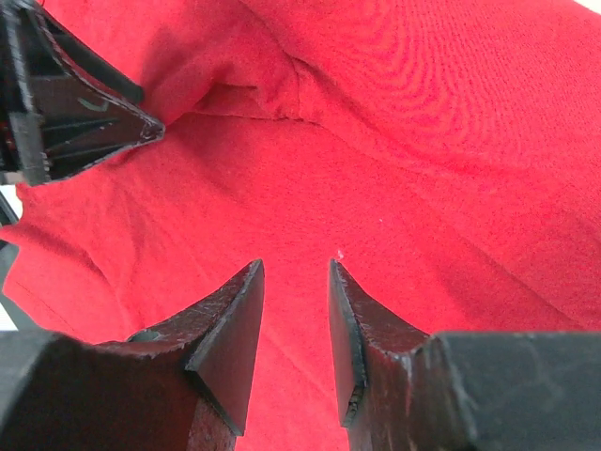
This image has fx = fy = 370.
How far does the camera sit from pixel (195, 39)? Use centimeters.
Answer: 24.0
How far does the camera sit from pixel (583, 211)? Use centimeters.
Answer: 16.8
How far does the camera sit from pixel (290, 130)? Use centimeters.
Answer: 23.0
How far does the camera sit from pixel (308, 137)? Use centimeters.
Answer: 22.6
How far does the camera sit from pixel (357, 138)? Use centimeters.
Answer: 20.9
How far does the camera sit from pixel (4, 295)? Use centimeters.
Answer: 43.9
